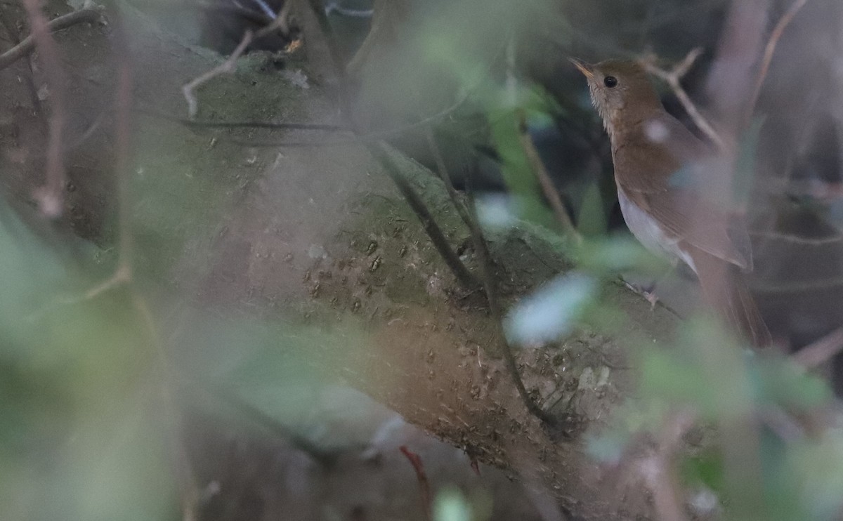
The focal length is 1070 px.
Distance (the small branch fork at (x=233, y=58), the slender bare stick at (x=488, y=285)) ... 190mm.
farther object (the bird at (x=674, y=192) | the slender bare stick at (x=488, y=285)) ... The bird.
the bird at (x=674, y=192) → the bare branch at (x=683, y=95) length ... 83mm.
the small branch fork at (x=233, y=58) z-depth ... 573mm.
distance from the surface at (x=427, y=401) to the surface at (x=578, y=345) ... 80mm.
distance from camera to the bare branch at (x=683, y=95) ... 569mm.
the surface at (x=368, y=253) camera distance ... 535mm.
